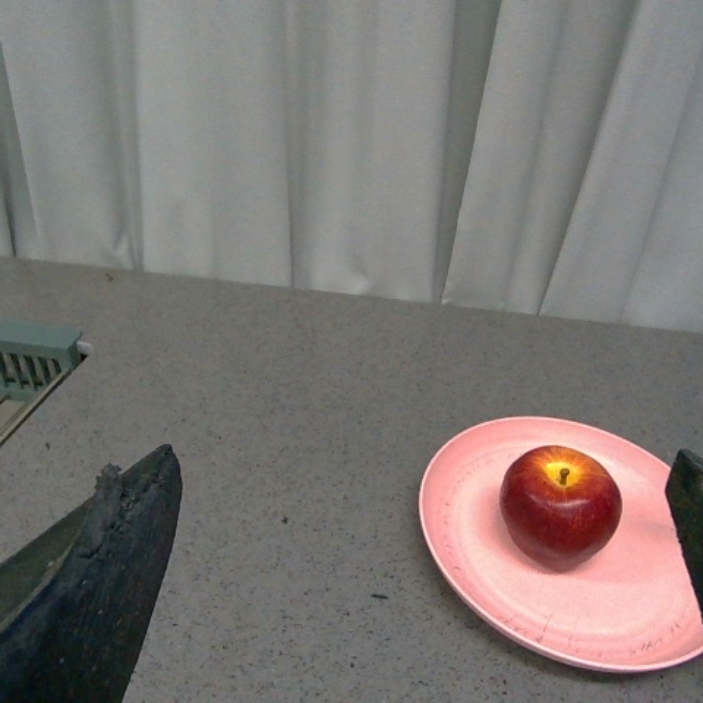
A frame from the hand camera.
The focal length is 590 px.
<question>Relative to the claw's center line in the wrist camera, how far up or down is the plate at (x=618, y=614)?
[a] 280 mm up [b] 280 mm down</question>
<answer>b</answer>
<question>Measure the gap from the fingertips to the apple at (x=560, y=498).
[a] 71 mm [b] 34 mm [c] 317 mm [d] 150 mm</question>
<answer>c</answer>
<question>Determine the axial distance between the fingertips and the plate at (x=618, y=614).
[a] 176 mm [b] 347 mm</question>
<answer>a</answer>
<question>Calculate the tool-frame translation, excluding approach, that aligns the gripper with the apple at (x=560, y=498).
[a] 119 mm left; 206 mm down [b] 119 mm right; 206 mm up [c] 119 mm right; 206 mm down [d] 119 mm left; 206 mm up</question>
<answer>c</answer>
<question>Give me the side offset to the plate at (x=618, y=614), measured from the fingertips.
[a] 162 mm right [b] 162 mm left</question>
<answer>a</answer>
